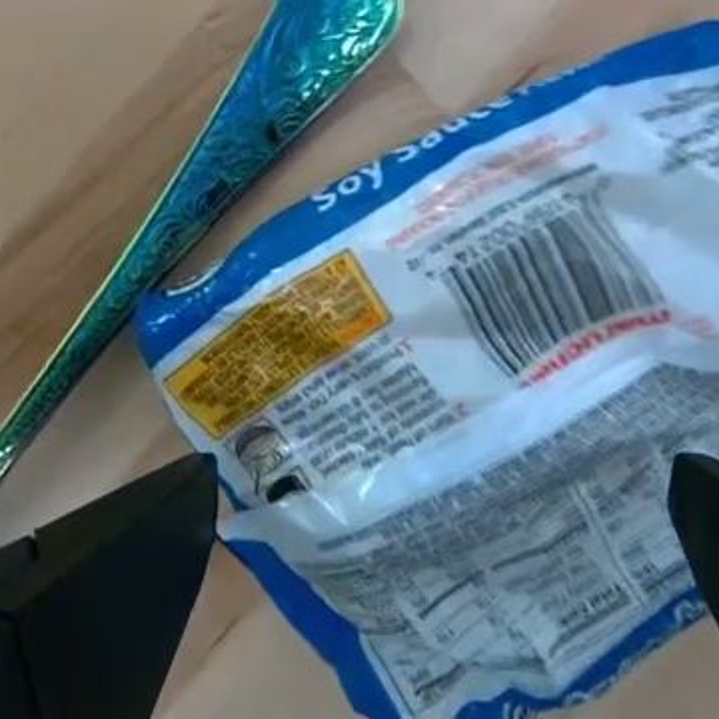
In gripper-forward terms, how far away is the teal metal spoon near (206, 200) from the tips? Answer: 2.4 cm
Is the blue-and-white packet near (548, 342) within a radius of 4.4 cm around the gripper fingertips? Answer: yes
how far should the hand go to the side and up or down to be in front of the teal metal spoon near (206, 200) Answer: left: 4.4 cm; up: 4.4 cm
